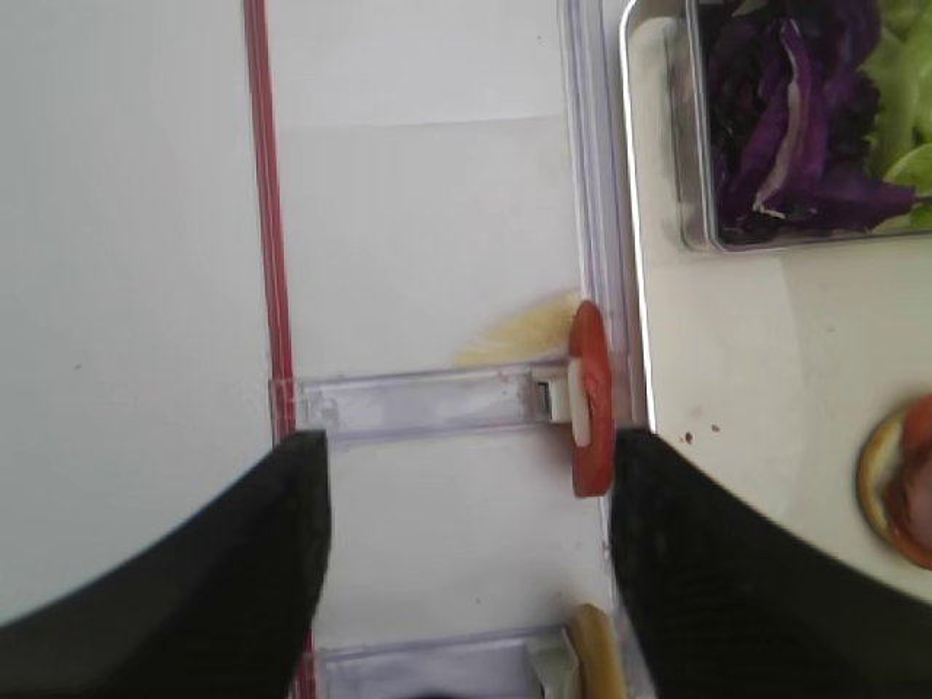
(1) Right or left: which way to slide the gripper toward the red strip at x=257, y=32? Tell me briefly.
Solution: Hmm, left.
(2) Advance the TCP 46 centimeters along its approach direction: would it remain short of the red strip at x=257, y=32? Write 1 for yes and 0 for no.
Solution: 0
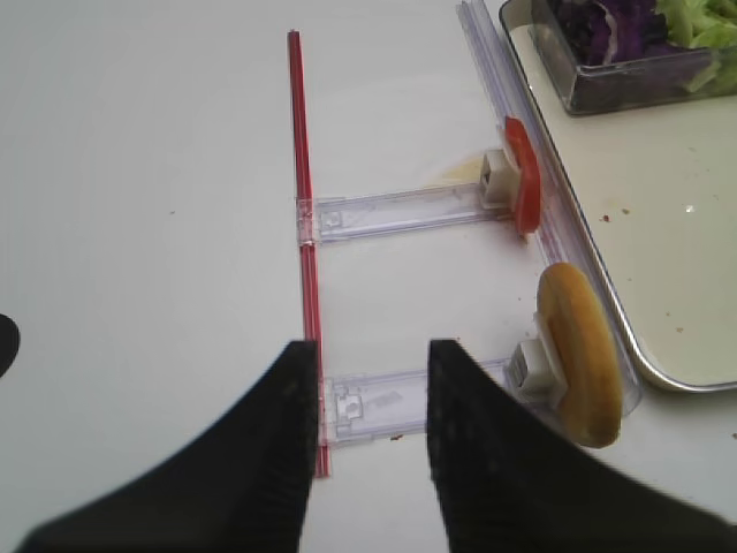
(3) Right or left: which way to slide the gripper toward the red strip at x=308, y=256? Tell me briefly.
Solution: Hmm, left.
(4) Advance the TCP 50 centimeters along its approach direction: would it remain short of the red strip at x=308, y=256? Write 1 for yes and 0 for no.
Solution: 0
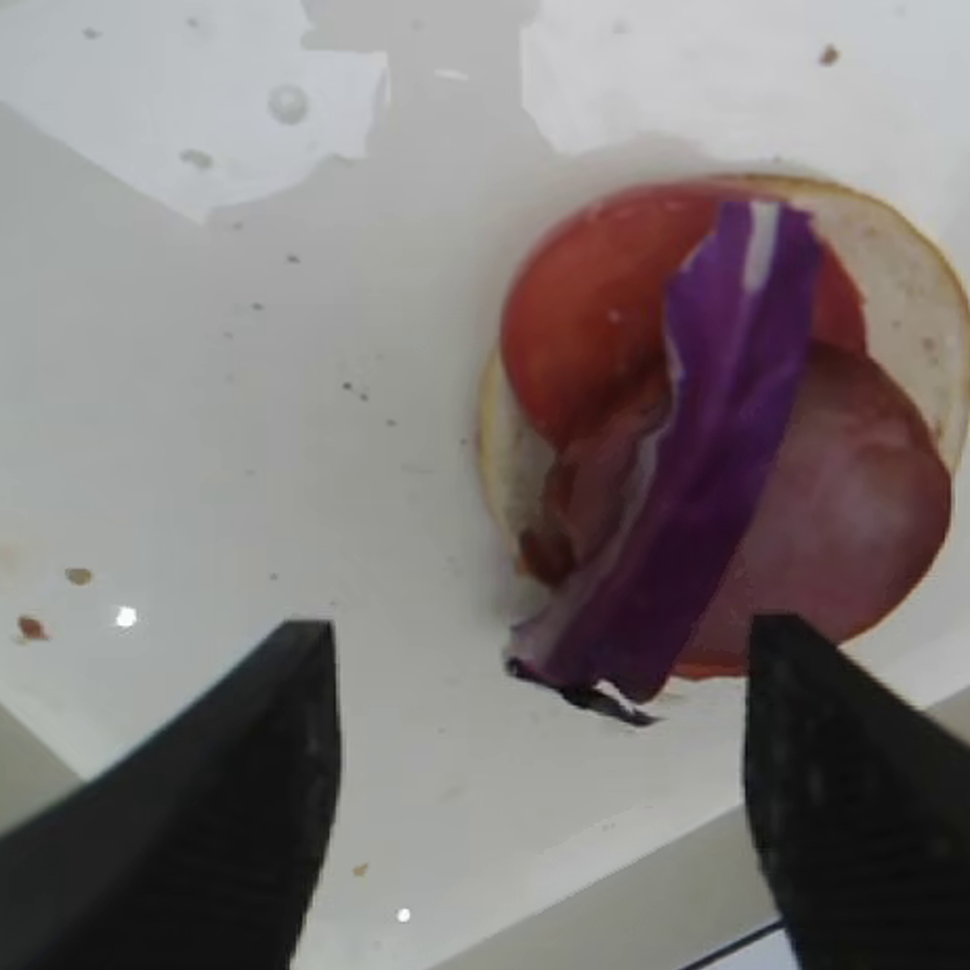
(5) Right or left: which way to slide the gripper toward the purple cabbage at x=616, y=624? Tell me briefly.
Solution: Hmm, right.
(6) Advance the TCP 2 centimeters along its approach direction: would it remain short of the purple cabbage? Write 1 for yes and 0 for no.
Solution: 1
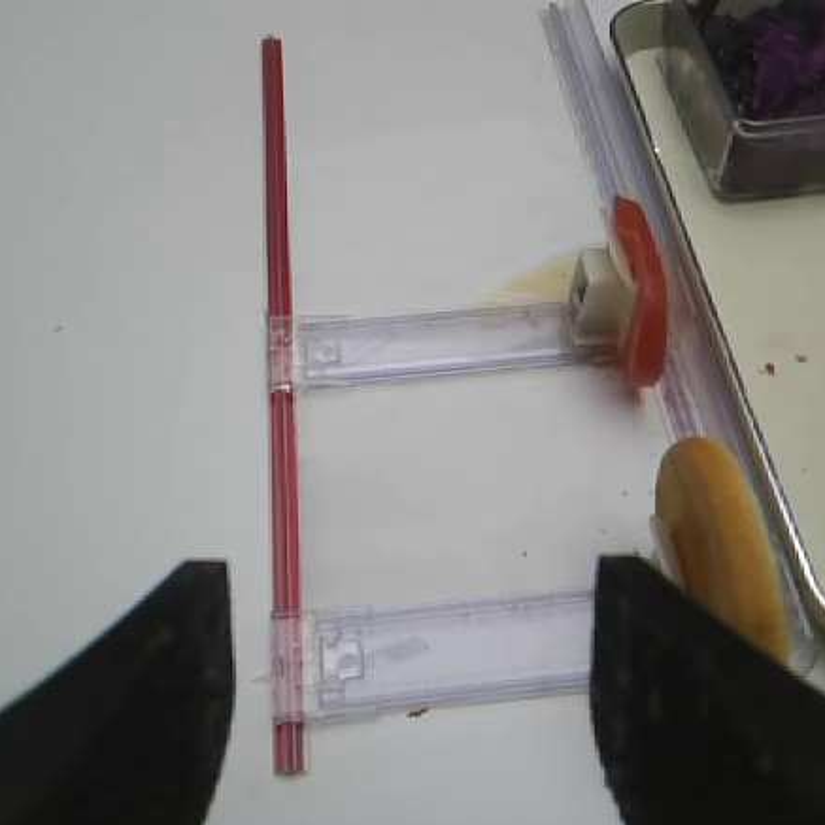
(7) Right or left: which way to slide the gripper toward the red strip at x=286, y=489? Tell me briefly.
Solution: Hmm, left.
